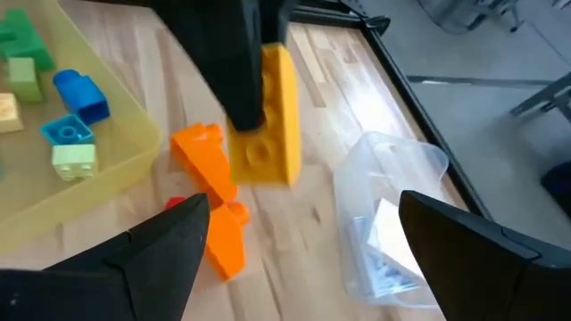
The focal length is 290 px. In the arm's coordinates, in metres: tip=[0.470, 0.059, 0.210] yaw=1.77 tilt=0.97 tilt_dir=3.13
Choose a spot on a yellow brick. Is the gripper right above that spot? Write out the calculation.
Yellow brick: at (266, 148)
Where the gripper would land: (229, 294)
Gap right in the picture ≈ -0.017 m, ignoring height (the point only appears right of the landing spot because of the viewpoint)
Gap up in the picture ≈ 0.033 m
Picture right, in the arm's axes = (cos(yaw), sin(yaw)) = (cos(1.77), sin(1.77)) = (-0.198, 0.980)
Picture up, in the arm's axes = (-sin(yaw), cos(yaw)) = (-0.980, -0.198)
Move = gap right · picture right + gap up · picture up = -0.017 · (-0.198, 0.980) + 0.033 · (-0.980, -0.198) = (-0.029, -0.023) m
Goal = tip + move = (0.470, 0.059) + (-0.029, -0.023) = (0.441, 0.036) m
Distance to move = √((-0.029)² + (-0.023)²) = 0.037 m
Lined up (within 0.02 m)? 0.037 ≥ 0.02, so no
